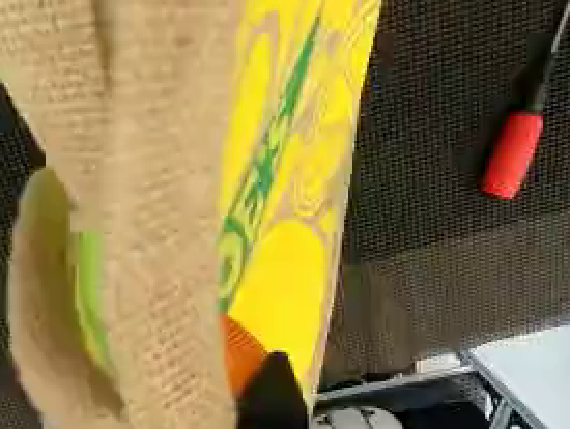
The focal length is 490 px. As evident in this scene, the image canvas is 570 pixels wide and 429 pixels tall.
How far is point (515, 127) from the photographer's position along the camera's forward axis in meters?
0.40

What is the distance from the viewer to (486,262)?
458 millimetres

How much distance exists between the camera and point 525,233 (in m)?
0.46

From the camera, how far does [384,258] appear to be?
436 millimetres

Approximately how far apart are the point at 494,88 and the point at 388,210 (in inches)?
4.61

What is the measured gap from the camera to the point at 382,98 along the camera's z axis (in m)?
0.39

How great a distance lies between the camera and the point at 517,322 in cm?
48.6

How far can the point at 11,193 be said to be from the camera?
34.8 centimetres

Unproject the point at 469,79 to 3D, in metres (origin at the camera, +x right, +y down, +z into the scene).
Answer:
(0.134, -0.098, 0.401)

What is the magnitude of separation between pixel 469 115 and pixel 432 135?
3.1 centimetres

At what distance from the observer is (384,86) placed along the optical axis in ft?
1.27

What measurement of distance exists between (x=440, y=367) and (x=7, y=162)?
845mm

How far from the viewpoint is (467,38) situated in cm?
39.0

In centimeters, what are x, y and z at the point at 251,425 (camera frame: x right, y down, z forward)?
(-0.9, 5.9, 13.3)

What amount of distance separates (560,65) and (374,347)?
267 mm

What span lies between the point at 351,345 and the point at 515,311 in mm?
153

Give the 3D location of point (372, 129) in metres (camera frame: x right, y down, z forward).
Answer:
(0.064, -0.063, 0.396)
